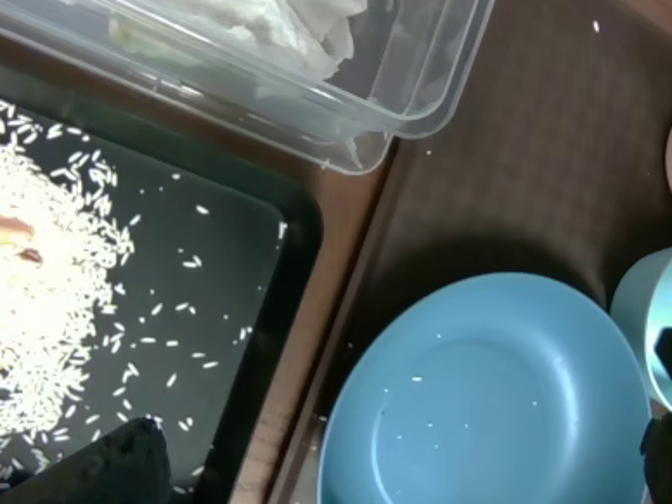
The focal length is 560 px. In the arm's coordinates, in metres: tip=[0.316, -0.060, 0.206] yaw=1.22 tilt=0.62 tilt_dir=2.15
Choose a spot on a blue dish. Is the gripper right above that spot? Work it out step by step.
Blue dish: pixel (485, 465)
Spot straight below the gripper: (237, 321)
Offset right in the picture ≈ 0.145 m
Offset up in the picture ≈ -0.090 m
Picture right, in the arm's axes = (cos(yaw), sin(yaw)) = (cos(1.22), sin(1.22)) = (0.344, 0.939)
Picture up, in the arm's axes = (-sin(yaw), cos(yaw)) = (-0.939, 0.344)
Move = offset right × picture right + offset up × picture up = 0.145 × (0.344, 0.939) + (-0.090) × (-0.939, 0.344) = (0.134, 0.105) m
New position = tip + move = (0.316, -0.060) + (0.134, 0.105) = (0.450, 0.045) m
Distance to move = √(0.134² + 0.105²) = 0.170 m
Lined up (within 0.02 m)? 0.170 ≥ 0.02, so no
